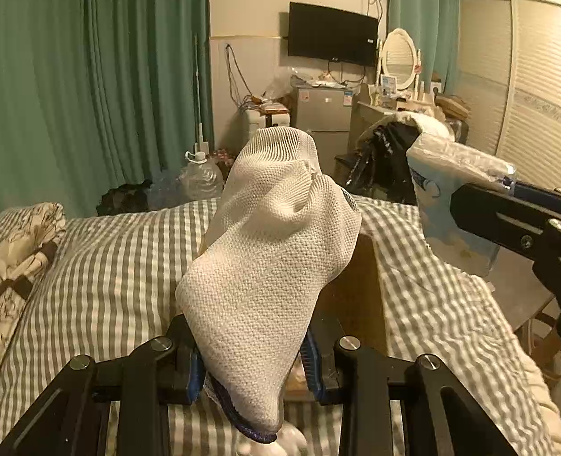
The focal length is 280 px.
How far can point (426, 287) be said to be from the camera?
14.53 inches

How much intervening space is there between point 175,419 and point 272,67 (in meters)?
2.082

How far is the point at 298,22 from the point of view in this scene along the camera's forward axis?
1.573 m

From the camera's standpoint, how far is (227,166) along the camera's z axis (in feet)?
6.031

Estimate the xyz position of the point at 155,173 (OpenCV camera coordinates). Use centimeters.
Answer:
(-100.6, -43.9, 203.7)

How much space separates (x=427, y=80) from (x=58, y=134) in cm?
283.0

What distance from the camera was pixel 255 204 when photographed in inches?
3.77

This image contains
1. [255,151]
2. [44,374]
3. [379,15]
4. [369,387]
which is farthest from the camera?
[379,15]

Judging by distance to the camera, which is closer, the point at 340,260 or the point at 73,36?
the point at 340,260

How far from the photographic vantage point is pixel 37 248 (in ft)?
1.169

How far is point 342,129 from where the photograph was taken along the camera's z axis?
1814 millimetres

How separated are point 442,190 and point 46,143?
159.8cm

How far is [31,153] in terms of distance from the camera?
0.862 meters

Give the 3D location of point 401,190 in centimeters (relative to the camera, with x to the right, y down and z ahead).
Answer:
(57.1, -16.9, 119.3)

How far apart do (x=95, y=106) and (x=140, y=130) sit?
0.424 meters

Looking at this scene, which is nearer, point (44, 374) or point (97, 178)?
point (44, 374)

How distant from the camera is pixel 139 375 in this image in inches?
2.33

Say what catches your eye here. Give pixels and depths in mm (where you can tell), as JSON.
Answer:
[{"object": "brown cardboard box", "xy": [357, 288], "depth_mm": 376}, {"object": "white knitted mesh sock", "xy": [264, 274]}, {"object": "grey-and-white checked cover", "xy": [116, 274], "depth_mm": 349}]
